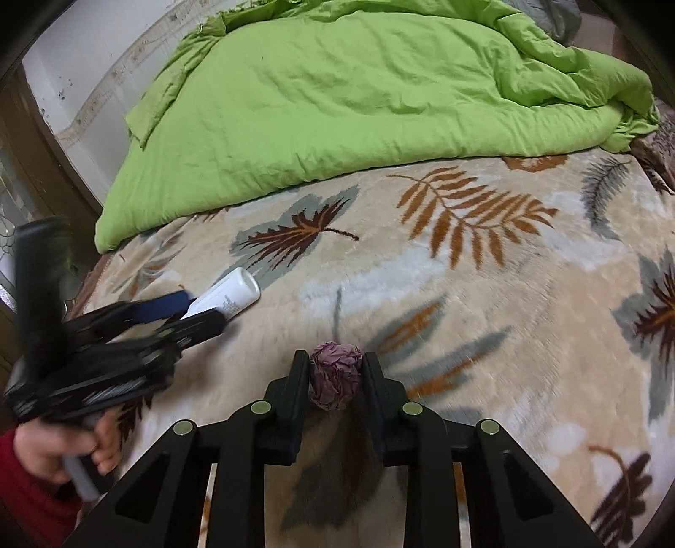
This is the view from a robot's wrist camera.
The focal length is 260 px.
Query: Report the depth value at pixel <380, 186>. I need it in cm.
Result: About 25.7 centimetres.
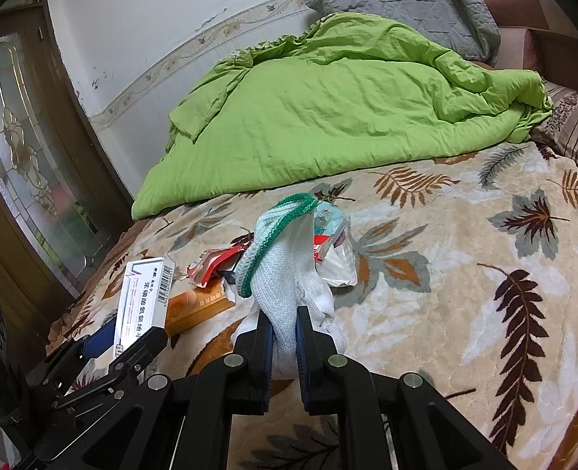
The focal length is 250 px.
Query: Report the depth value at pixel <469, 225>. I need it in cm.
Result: About 25.2 centimetres.
